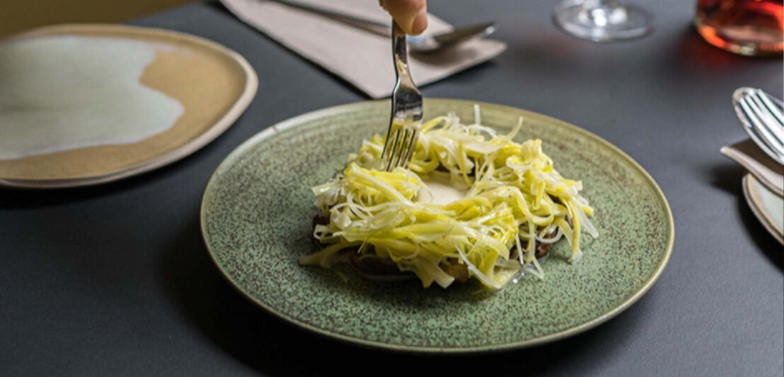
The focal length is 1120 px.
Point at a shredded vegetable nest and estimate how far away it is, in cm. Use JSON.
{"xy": [457, 226], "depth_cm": 62.1}
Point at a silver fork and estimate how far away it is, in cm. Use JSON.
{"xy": [401, 108], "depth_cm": 69.3}
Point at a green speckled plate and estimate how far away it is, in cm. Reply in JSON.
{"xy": [409, 311], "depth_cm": 60.9}
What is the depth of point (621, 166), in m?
0.72
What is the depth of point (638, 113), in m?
0.85
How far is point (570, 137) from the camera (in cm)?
75.5
